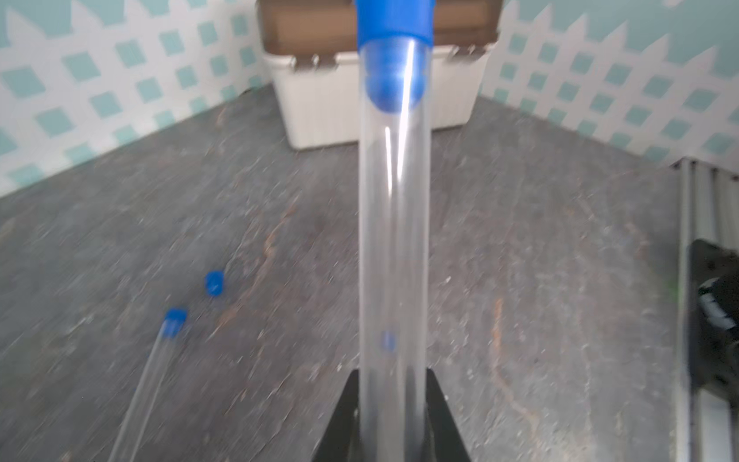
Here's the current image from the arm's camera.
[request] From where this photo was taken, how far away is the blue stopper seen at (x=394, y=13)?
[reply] That's 61 mm.
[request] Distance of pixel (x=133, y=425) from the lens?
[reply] Around 244 mm.
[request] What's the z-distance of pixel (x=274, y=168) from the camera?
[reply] Its depth is about 435 mm.
